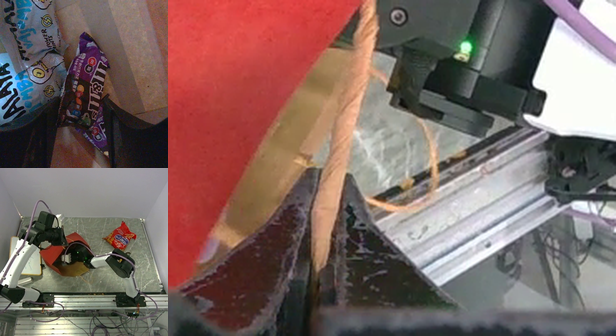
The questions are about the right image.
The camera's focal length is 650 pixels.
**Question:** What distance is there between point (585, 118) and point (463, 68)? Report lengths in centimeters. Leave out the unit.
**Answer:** 5.9

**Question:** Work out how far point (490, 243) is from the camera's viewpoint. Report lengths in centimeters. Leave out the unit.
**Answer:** 60.6

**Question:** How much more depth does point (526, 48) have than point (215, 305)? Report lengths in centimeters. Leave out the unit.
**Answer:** 22.0

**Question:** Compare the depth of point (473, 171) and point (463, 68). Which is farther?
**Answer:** point (473, 171)

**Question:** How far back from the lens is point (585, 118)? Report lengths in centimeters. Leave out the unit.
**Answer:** 28.7

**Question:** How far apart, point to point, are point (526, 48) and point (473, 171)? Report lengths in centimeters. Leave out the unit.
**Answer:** 28.1

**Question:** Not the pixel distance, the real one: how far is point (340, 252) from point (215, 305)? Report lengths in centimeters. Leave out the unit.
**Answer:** 2.6

